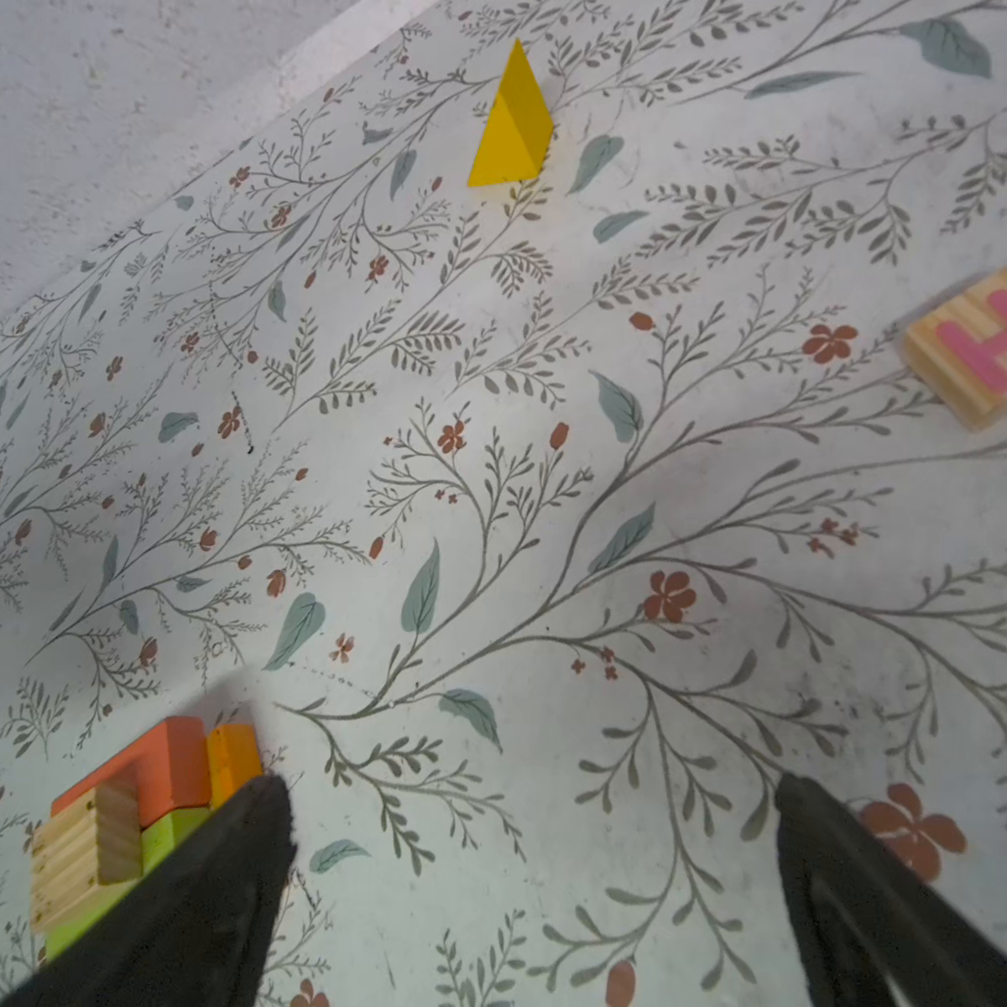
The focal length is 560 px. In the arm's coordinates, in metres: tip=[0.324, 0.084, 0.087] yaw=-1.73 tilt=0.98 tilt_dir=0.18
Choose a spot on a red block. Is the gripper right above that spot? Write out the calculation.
Red block: at (162, 760)
Going straight down, the gripper lands at: (648, 794)
Offset right in the picture ≈ -0.161 m
Offset up in the picture ≈ 0.010 m
Picture right, in the arm's axes = (cos(yaw), sin(yaw)) = (cos(-1.73), sin(-1.73)) = (-0.159, -0.987)
Picture up, in the arm's axes = (-sin(yaw), cos(yaw)) = (0.987, -0.159)
Move = offset right · picture right + offset up · picture up = -0.161 · (-0.159, -0.987) + 0.010 · (0.987, -0.159) = (0.035, 0.157) m
Target = tip + move = (0.324, 0.084) + (0.035, 0.157) = (0.359, 0.241) m
Length of the move = √(0.035² + 0.157²) = 0.161 m
Lined up (within 0.02 m)? 0.161 ≥ 0.02, so no
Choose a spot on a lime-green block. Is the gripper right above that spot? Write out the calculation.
Lime-green block: at (173, 820)
Going straight down, the gripper lands at: (648, 794)
Offset right in the picture ≈ -0.151 m
Offset up in the picture ≈ -0.007 m
Picture right, in the arm's axes = (cos(yaw), sin(yaw)) = (cos(-1.73), sin(-1.73)) = (-0.159, -0.987)
Picture up, in the arm's axes = (-sin(yaw), cos(yaw)) = (0.987, -0.159)
Move = offset right · picture right + offset up · picture up = -0.151 · (-0.159, -0.987) + (-0.007) · (0.987, -0.159) = (0.017, 0.150) m
Target = tip + move = (0.324, 0.084) + (0.017, 0.150) = (0.341, 0.234) m
Length of the move = √(0.017² + 0.150²) = 0.151 m
Lined up (within 0.02 m)? 0.151 ≥ 0.02, so no
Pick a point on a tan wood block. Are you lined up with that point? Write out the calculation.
Tan wood block: at (995, 337)
Going straight down, the gripper lands at: (648, 794)
Offset right in the picture ≈ 0.104 m
Offset up in the picture ≈ 0.100 m
Picture right, in the arm's axes = (cos(yaw), sin(yaw)) = (cos(-1.73), sin(-1.73)) = (-0.159, -0.987)
Picture up, in the arm's axes = (-sin(yaw), cos(yaw)) = (0.987, -0.159)
Move = offset right · picture right + offset up · picture up = 0.104 · (-0.159, -0.987) + 0.100 · (0.987, -0.159) = (0.082, -0.119) m
Target = tip + move = (0.324, 0.084) + (0.082, -0.119) = (0.406, -0.035) m
Length of the move = √(0.082² + (-0.119)²) = 0.145 m
Lined up (within 0.02 m)? 0.145 ≥ 0.02, so no
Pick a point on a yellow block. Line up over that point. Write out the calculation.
Yellow block: at (514, 141)
Going straight down, the gripper lands at: (648, 794)
Offset right in the picture ≈ -0.031 m
Offset up in the picture ≈ 0.241 m
Picture right, in the arm's axes = (cos(yaw), sin(yaw)) = (cos(-1.73), sin(-1.73)) = (-0.159, -0.987)
Picture up, in the arm's axes = (-sin(yaw), cos(yaw)) = (0.987, -0.159)
Move = offset right · picture right + offset up · picture up = -0.031 · (-0.159, -0.987) + 0.241 · (0.987, -0.159) = (0.243, -0.008) m
Target = tip + move = (0.324, 0.084) + (0.243, -0.008) = (0.567, 0.076) m
Length of the move = √(0.243² + (-0.008)²) = 0.243 m
Lined up to begin with (within 0.02 m)? 0.243 ≥ 0.02, so no
